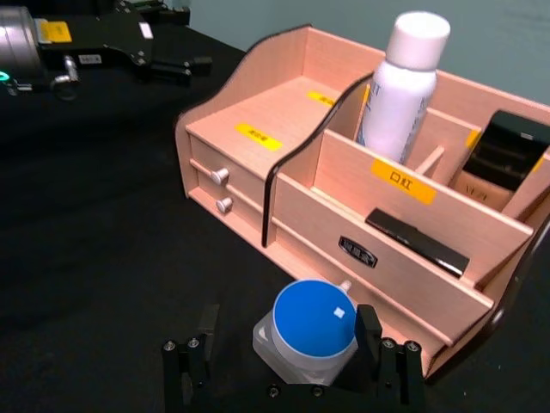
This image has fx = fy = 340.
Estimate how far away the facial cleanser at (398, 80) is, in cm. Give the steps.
Real size ≈ 4.1 cm
Edges: (376, 72), (432, 94)
Apparent size = √((432 - 376)² + (94 - 72)²) = 60 px
Distance from the camera = focal length × real size / apparent size = 340 × 4.1 / 60 = 23.2 cm
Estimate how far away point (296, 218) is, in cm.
26.3
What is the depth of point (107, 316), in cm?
26.1
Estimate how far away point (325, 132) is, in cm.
27.5
